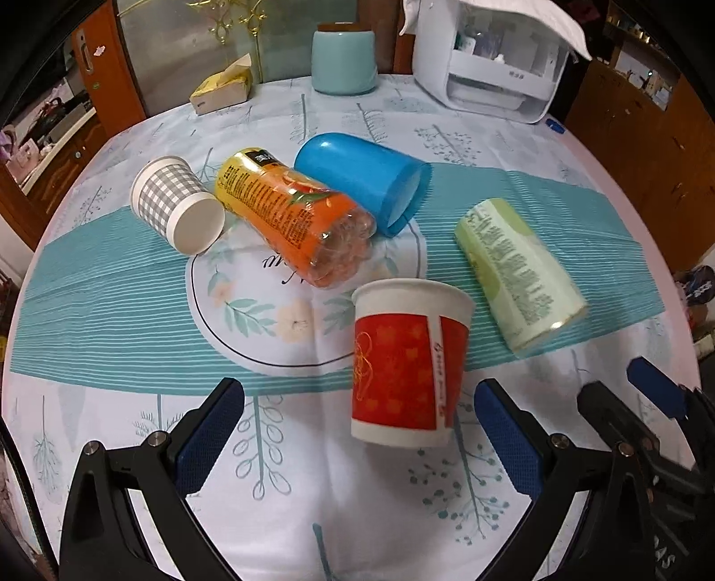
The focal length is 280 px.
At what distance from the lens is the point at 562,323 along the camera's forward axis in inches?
4.95

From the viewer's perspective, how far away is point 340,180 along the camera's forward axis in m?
0.19

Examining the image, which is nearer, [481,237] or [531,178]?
[481,237]

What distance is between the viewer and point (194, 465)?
0.07 meters

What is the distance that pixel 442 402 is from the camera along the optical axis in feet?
0.38

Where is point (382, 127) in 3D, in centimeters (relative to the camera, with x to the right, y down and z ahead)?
(3.5, -23.3, 30.9)

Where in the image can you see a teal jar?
[342, 57]

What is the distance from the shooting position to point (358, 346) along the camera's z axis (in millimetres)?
138

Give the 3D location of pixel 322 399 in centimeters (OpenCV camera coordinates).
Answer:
(-2.1, 6.0, 16.4)

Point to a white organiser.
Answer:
(491, 67)

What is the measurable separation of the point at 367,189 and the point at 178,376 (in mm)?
191

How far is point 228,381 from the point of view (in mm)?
103

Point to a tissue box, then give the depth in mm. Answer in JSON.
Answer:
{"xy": [220, 90], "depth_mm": 320}

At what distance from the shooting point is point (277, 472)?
0.463 feet

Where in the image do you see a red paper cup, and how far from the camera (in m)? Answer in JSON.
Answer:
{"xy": [406, 361], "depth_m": 0.118}

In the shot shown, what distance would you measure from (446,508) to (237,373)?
0.540 ft

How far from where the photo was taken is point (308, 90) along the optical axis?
14.72 inches

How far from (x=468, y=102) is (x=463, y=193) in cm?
26.1

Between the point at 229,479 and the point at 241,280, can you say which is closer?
the point at 229,479

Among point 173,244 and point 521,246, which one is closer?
point 521,246

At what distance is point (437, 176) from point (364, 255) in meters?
0.14

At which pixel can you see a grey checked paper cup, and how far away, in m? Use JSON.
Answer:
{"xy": [177, 204], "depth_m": 0.164}

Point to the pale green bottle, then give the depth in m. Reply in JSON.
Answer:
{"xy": [518, 268], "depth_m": 0.149}
